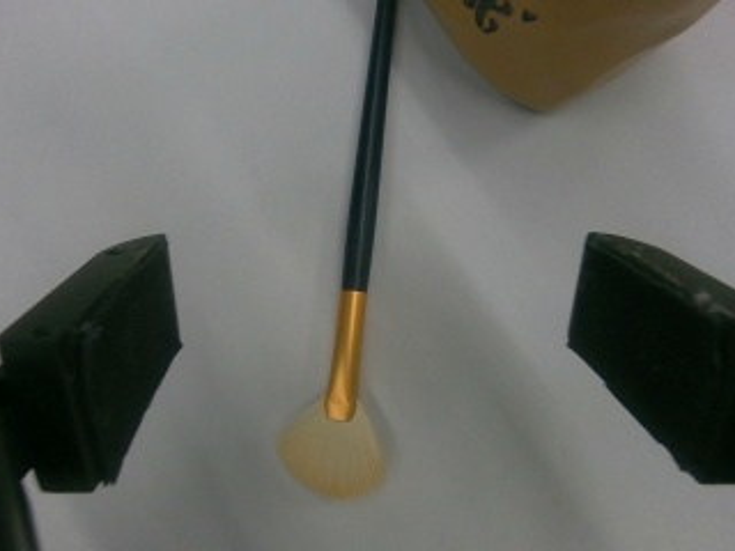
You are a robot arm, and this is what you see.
### Report the depth value at the spot at 354,276. Use cm. Round it.
around 14 centimeters

### How far does the spot at 354,506 lie from the point of view of this shot, in cm? Round it.
around 14 centimeters

### distance from camera to the spot at 396,478, in cm? Round it.
around 14 centimeters

### Need depth of the spot at 373,244 from the camera. Use cm. Round it.
around 15 centimeters

### Depth estimate for the spot at 414,474, please. Use cm. Round it.
around 14 centimeters

